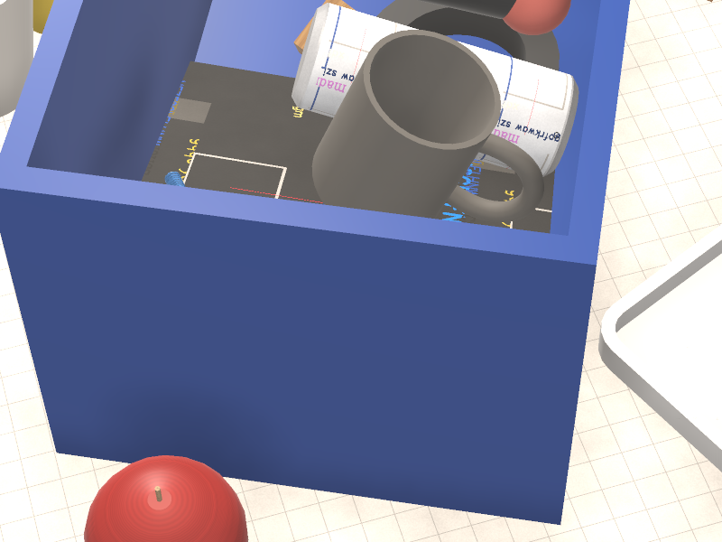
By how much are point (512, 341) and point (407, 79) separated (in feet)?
0.464

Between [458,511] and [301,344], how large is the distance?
0.496ft

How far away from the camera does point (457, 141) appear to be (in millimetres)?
962

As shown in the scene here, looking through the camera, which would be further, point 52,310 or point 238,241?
point 52,310

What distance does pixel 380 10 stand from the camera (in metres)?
1.225

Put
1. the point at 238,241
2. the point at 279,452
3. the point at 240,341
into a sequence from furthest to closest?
1. the point at 279,452
2. the point at 240,341
3. the point at 238,241

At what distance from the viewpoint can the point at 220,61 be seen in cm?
120.2

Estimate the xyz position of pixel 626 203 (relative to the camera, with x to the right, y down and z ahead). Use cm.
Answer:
(14.8, -3.8, 114.0)

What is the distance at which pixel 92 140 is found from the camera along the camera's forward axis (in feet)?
3.234

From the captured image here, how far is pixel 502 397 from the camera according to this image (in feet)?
3.070

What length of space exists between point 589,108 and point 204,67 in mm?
261

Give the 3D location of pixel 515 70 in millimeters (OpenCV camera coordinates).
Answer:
(75, -98, 993)

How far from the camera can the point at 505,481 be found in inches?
39.23

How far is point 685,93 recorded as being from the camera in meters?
1.187

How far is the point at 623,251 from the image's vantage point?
1.121 meters

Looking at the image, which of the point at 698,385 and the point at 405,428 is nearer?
the point at 405,428

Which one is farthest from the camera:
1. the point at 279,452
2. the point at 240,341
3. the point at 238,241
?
the point at 279,452

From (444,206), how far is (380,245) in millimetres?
137

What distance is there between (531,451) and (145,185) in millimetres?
233

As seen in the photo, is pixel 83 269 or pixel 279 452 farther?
pixel 279 452

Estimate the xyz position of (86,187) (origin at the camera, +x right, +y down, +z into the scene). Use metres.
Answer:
(-0.117, -0.036, 0.871)

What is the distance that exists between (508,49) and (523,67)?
0.207 meters

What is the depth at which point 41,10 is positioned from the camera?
120.2cm
